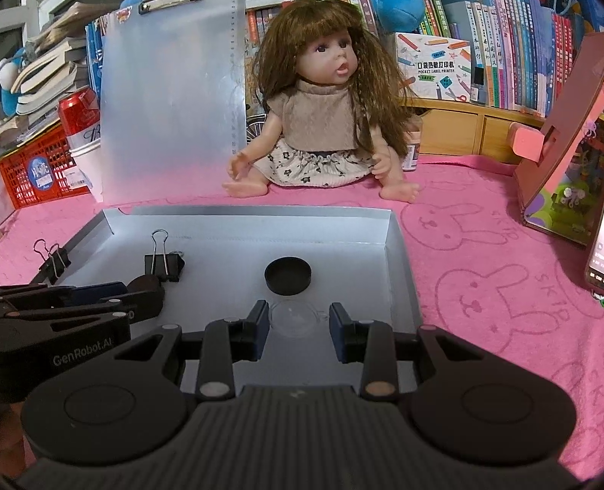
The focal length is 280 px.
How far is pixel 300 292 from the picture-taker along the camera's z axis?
0.633 feet

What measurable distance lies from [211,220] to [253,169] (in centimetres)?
10.6

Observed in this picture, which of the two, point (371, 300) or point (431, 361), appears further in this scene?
point (371, 300)

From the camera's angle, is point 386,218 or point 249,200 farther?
point 249,200

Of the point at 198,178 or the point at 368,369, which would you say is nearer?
the point at 368,369

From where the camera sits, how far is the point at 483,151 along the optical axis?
0.351 m

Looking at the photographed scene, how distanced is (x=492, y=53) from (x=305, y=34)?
29.9cm

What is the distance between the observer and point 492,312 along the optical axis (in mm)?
165

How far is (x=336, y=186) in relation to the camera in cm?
31.4

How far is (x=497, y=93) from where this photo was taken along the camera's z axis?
31.2 centimetres

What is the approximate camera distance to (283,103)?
0.298 metres

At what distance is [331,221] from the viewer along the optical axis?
22.5 centimetres

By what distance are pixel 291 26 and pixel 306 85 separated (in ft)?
0.233

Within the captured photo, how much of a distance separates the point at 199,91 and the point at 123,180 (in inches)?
6.33

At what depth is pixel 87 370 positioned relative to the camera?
0.168 ft

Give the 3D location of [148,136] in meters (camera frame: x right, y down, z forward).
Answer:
(-0.206, -0.146, 0.322)

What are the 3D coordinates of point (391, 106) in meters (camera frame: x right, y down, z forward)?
(0.101, -0.155, 0.281)

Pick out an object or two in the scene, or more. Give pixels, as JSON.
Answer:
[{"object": "pink cardboard stand", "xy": [561, 157]}, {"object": "clear round plastic lid", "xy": [294, 317]}]
